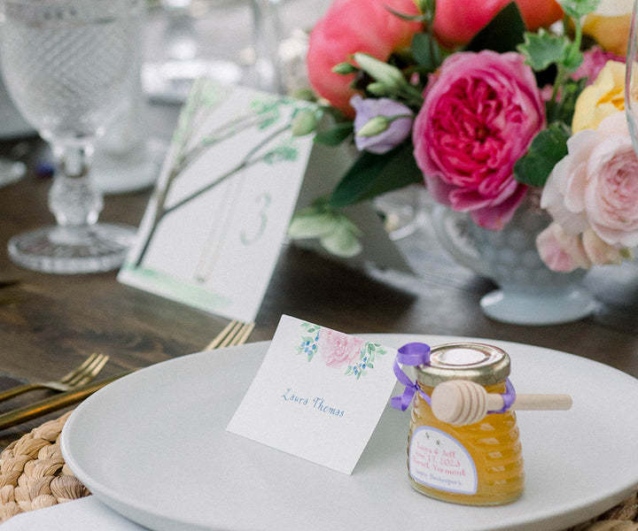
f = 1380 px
What distance separates the white footed vase at [515, 267] from the camera?
a: 36.2 inches b: 14.1 inches c: 22.6 inches
a
Along the viewing direction, how far away is the gold jar lid at [464, 364]?
a: 23.5 inches b: 11.1 inches
a
What's the distance from my viewpoint to the wooden honey dipper at [481, 403]?
a: 123.4 inches b: 70.2 inches c: 22.7 inches d: 39.9 inches
c
Guess how far the glass honey jar at [471, 445] is from the lens.
a: 23.3 inches b: 12.9 inches
a
How far away does the table number card at [221, 201] sit from the point where this was shot?
a: 40.1 inches b: 71.1 inches
a
What is the depth value of the purple ribbon bow at [413, 388]?
a: 24.6 inches b: 50.2 inches c: 12.1 inches d: 102.4 inches
a
What is the distance between the camera and the spot at [248, 306]?
a: 21.5 inches b: 65.5 inches c: 37.5 inches
c
